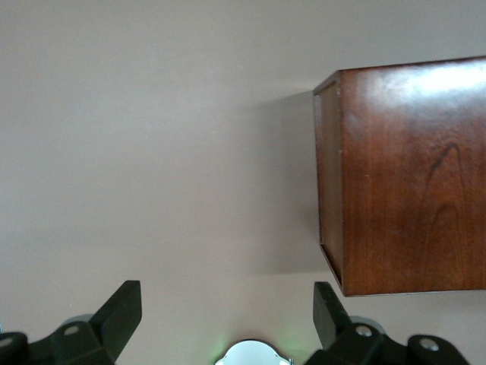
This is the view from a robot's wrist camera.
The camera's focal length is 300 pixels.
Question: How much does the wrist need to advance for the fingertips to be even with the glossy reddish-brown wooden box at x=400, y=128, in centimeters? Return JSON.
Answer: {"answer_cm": 25.8}

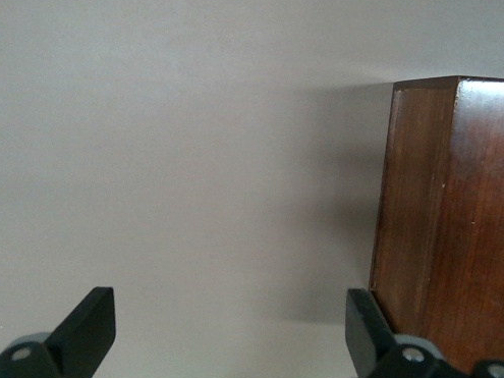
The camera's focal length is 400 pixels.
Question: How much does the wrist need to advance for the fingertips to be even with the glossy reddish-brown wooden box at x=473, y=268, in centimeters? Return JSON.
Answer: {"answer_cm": 25.2}

